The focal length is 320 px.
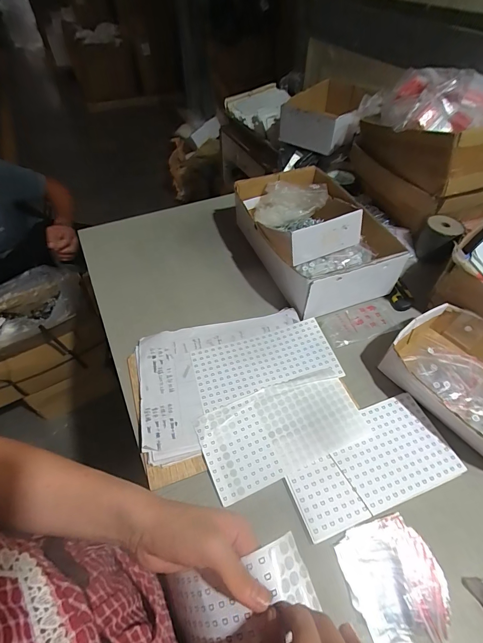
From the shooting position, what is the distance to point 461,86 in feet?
2.185

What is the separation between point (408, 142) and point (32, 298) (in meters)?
1.311

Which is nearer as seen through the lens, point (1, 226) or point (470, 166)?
point (470, 166)

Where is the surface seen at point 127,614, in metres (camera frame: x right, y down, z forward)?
(-0.099, 0.254, 0.280)

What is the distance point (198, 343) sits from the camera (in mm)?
569

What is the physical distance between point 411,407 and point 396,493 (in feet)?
0.436

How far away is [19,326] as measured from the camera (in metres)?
1.037

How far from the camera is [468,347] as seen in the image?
0.571 metres

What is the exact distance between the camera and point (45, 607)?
20.3 cm

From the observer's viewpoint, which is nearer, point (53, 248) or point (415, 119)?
point (415, 119)

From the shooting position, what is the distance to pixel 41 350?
3.514ft

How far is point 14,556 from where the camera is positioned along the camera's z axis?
8.21 inches

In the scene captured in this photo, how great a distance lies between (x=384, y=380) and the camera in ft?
1.786

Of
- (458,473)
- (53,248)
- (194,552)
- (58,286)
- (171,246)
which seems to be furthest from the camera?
(58,286)

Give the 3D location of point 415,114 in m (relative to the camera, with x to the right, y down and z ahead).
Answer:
(0.350, -0.417, 0.650)

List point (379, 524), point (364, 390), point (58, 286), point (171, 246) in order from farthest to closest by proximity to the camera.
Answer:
1. point (58, 286)
2. point (171, 246)
3. point (364, 390)
4. point (379, 524)

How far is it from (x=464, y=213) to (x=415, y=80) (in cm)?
31.3

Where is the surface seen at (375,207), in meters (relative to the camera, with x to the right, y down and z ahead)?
(0.339, -0.289, 0.816)

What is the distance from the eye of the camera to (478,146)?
1.995ft

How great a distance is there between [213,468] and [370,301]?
42.9cm

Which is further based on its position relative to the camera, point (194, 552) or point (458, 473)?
point (458, 473)

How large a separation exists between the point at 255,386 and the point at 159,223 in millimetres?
550

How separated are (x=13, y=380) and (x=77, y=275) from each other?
0.432 meters
